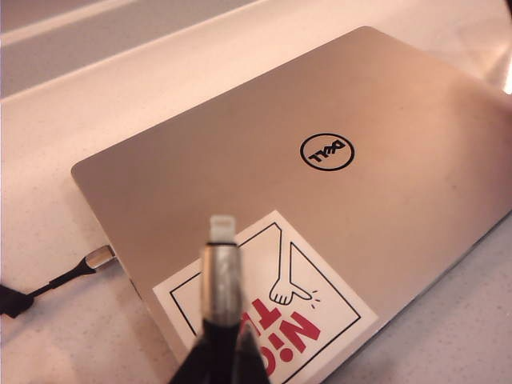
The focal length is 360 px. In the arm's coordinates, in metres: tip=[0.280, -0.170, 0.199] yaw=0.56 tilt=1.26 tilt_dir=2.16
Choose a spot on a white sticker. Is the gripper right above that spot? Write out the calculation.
White sticker: pixel (306, 315)
Spot straight below the gripper: below the image
Gap right in the image ≈ 0.023 m
Gap up in the image ≈ 0.048 m
Image right, in the arm's axes = (cos(yaw), sin(yaw)) = (cos(0.56), sin(0.56)) = (0.847, 0.531)
Image up, in the arm's axes = (-sin(yaw), cos(yaw)) = (-0.531, 0.847)
Move = gap right × image right + gap up × image up = 0.023 × (0.847, 0.531) + 0.048 × (-0.531, 0.847) = (-0.006, 0.053) m
Goal = tip + move = (0.280, -0.170) + (-0.006, 0.053) = (0.274, -0.117) m
Distance to move = √((-0.006)² + 0.053²) = 0.053 m
Lined up (within 0.02 m)? 0.053 ≥ 0.02, so no
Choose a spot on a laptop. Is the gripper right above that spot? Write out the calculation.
Laptop: pixel (362, 156)
Spot straight below the gripper: below the image
Gap right in the image ≈ 0.072 m
Gap up in the image ≈ 0.165 m
Image right, in the arm's axes = (cos(yaw), sin(yaw)) = (cos(0.56), sin(0.56)) = (0.847, 0.531)
Image up, in the arm's axes = (-sin(yaw), cos(yaw)) = (-0.531, 0.847)
Move = gap right × image right + gap up × image up = 0.072 × (0.847, 0.531) + 0.165 × (-0.531, 0.847) = (-0.027, 0.178) m
Goal = tip + move = (0.280, -0.170) + (-0.027, 0.178) = (0.253, 0.008) m
Distance to move = √((-0.027)² + 0.178²) = 0.180 m
Lined up (within 0.02 m)? 0.180 ≥ 0.02, so no
